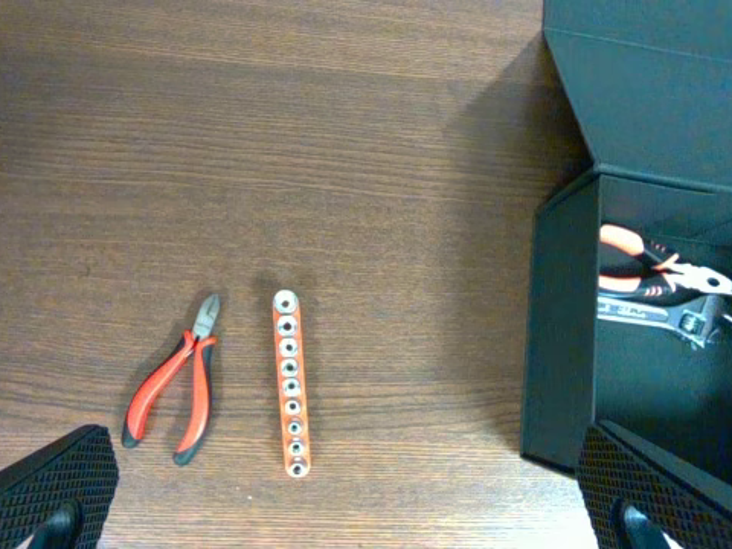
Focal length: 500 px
Prompt: Camera distance of the surface at (x=662, y=365)? Give it in inches. Number only.
Response: 14.5

Prompt: please estimate depth for the surface at (x=549, y=407)
Give it in inches. Number only.
Response: 12.6

Prompt: How much distance separates the camera from the surface at (x=679, y=496)? Give it in inches. Number only.
Response: 2.7

Prompt: How far from the camera would you say the surface at (x=456, y=31) is? Give it in inches. Number only.
Response: 16.3

Prompt: Estimate depth: the surface at (x=378, y=133). Give it in inches. Number only.
Response: 15.2

Prompt: distance camera the surface at (x=215, y=92)
Give it in inches. Number only.
Response: 14.9

Prompt: camera to the surface at (x=174, y=208) distance pls
Give it in inches. Number only.
Response: 14.0

